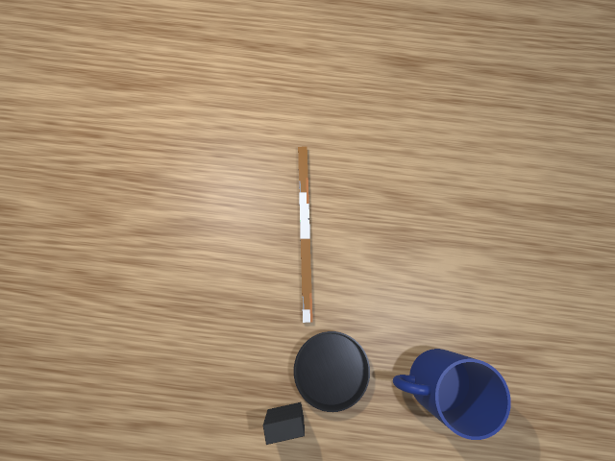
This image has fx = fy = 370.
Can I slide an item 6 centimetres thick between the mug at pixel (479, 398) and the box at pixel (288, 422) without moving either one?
yes
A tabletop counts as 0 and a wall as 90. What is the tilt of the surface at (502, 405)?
90 deg
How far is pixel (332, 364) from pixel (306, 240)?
15 centimetres
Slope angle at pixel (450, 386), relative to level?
0 deg
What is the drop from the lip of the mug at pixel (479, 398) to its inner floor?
8 centimetres
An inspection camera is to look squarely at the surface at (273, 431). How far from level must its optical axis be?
90 deg
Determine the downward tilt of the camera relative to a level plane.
79 deg
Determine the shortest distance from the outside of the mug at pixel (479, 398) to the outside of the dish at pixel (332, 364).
3 centimetres
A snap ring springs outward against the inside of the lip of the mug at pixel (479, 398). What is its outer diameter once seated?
7 centimetres
